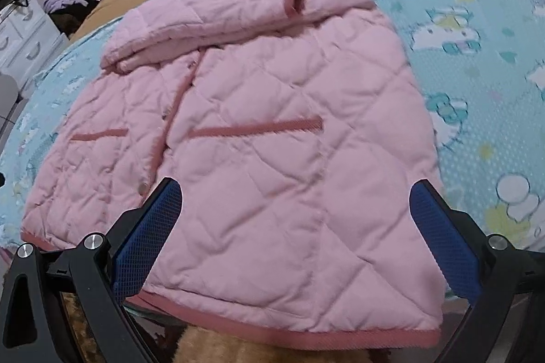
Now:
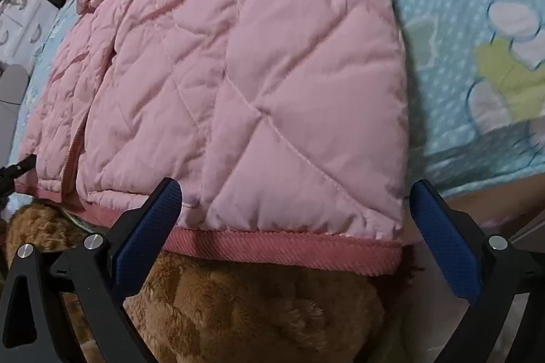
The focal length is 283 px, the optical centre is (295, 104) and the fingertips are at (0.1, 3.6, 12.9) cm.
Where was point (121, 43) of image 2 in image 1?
[177, 142]
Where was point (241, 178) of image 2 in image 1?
[351, 300]
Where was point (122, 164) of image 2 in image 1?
[218, 277]
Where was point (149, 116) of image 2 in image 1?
[251, 242]
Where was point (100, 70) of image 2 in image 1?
[151, 160]
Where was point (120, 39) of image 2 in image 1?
[176, 137]
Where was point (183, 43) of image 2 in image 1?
[274, 182]
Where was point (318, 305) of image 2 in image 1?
out of view
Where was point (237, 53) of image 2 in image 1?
[338, 211]
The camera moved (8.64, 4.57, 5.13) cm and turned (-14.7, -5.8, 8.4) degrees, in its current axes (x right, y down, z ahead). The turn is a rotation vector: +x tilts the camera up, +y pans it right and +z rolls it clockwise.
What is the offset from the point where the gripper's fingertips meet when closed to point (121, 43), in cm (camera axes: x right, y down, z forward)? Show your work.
Match in image 1: (177, 142)
Lens distortion: too large to triangulate
Depth ~ 25.0 cm
Right of the camera ~ -18.2 cm
Down from the camera ~ -6.3 cm
Offset = (right, down, depth) - fingertips = (-18.2, -6.3, 25.0) - (0.1, 3.6, 12.9) = (-18.3, -9.9, 12.1) cm
Would the fingertips close on that exact spot? no
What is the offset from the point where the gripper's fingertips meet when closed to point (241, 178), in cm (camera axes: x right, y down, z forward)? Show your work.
Match in image 1: (351, 300)
Lens distortion: too large to triangulate
Depth ~ 11.0 cm
Right of the camera ~ -2.2 cm
Down from the camera ~ 3.0 cm
Offset = (right, down, depth) - fingertips = (-2.2, 3.0, 11.0) - (0.1, 3.6, 12.9) = (-2.3, -0.6, -1.9) cm
Would the fingertips close on that exact spot? maybe
